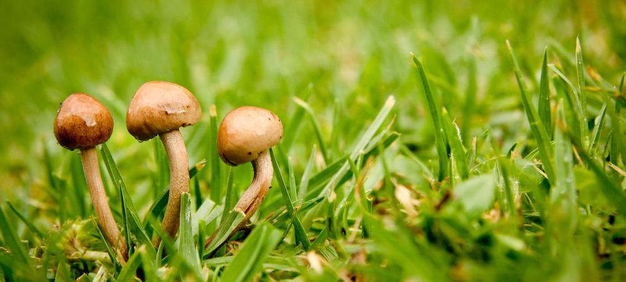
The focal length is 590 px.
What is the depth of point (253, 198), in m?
0.176
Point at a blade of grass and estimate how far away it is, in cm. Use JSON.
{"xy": [535, 123], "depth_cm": 16.9}
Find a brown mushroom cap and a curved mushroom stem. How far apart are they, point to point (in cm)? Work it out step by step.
Brown mushroom cap: pixel (161, 109), depth ≈ 16.2 cm
Curved mushroom stem: pixel (175, 180), depth ≈ 17.4 cm
Difference across the image ≈ 2.0 cm
Depth difference = 17.4 − 16.2 = 1.2 cm
Straight-line distance = √(difference across the image² + depth difference²) = √(2.0² + 1.2²) = 2.3 cm
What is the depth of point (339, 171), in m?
0.205
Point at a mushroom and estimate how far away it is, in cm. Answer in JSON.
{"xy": [84, 136], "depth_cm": 16.5}
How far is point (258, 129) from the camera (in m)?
0.163
